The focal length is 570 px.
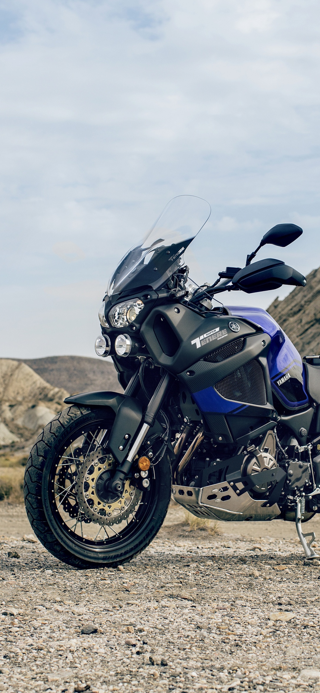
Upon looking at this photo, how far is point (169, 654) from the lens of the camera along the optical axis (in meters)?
2.89

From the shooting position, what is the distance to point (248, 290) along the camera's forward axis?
14.6 feet

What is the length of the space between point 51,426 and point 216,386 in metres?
1.27

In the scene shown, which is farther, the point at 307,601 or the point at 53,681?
the point at 307,601

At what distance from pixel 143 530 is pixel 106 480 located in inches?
23.3

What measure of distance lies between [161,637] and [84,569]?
1411 millimetres

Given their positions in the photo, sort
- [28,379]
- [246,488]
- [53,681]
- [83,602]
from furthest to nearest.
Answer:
[28,379], [246,488], [83,602], [53,681]

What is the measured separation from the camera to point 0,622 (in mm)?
3367

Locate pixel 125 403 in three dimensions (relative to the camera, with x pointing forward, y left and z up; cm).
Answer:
(429, 26, -43)

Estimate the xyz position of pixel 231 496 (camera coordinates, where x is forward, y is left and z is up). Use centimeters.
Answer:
(438, -54, -115)

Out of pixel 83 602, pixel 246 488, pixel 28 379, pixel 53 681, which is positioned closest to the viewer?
pixel 53 681

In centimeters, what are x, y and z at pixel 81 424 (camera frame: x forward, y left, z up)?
(427, 59, -58)

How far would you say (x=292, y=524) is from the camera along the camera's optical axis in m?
8.44

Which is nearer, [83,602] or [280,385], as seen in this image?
[83,602]

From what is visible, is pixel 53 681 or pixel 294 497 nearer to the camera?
pixel 53 681

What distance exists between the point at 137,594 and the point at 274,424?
1.67m

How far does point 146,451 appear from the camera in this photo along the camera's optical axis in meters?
4.36

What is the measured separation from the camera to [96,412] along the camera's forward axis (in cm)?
433

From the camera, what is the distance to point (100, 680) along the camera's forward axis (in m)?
2.60

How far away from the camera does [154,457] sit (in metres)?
4.41

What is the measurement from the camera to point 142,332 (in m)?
4.23

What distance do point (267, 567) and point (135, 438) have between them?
1.68 metres

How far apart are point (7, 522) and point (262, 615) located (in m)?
6.88
